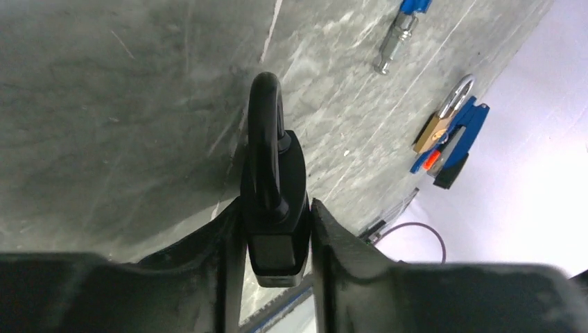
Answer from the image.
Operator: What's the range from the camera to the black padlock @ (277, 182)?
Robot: 9.6 cm.
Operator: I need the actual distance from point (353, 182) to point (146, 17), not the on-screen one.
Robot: 24.3 cm.
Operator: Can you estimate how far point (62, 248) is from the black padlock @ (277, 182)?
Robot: 7.5 cm.
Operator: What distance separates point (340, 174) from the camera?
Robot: 24.9 cm.
